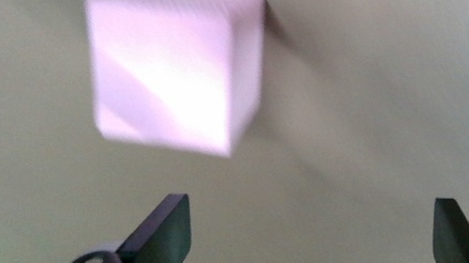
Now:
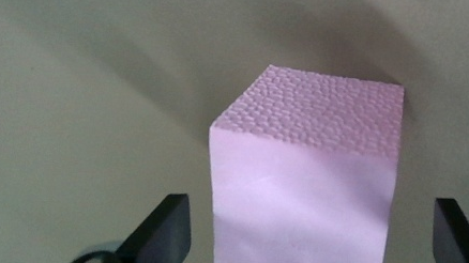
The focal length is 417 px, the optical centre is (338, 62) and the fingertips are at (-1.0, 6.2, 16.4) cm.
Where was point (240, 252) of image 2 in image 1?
[118, 107]
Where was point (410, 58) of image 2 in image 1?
out of view
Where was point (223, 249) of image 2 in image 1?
[104, 105]
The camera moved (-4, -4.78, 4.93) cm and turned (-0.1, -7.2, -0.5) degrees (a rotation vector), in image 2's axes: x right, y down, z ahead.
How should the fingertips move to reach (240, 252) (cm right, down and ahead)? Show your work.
Match in image 1: (118, 107)
Lens distortion: small
Corrected for the turn = (118, 107) rotated by (0.1, 7.2, 0.5) degrees = (181, 102)
Parallax in y = 102 - 252 = -150 px
Pixels from centre = 102 - 62 = 40 px
Depth = (focal length * move down - pixels from centre * move ahead) / parallax = (417 * (-4.78) - 40 * 4.93) / (-150) = (-1993.26 - 197.2) / (-150) = -2190.46 / (-150) = 14.6 cm
Right of the camera = (x - centre x) * depth / focal length = (240 - 338) * 14.6 / 417 = -3.4 cm
Down from the camera = (y - centre y) * depth / focal length = (252 - 62) * 14.6 / 417 = 6.7 cm
Offset = (right, down, depth) - fingertips = (-3.4, 6.7, 14.6) - (-1.0, 6.2, 16.4) = (-2.4, 0.5, -1.8) cm
Between the fingers? maybe
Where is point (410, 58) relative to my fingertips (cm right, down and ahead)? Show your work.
Match in image 1: out of view, so can't triangulate
Depth by eye ~ 17.2 cm
Right of the camera = (x - centre x) * depth / focal length = (410 - 338) * 17.2 / 417 = 3.0 cm
Down from the camera = (y - centre y) * depth / focal length = (58 - 62) * 17.2 / 417 = -0.2 cm
Offset = (right, down, depth) - fingertips = (3.0, -0.2, 17.2) - (-1.0, 6.2, 16.4) = (4.0, -6.4, 0.8) cm
Between the fingers? no
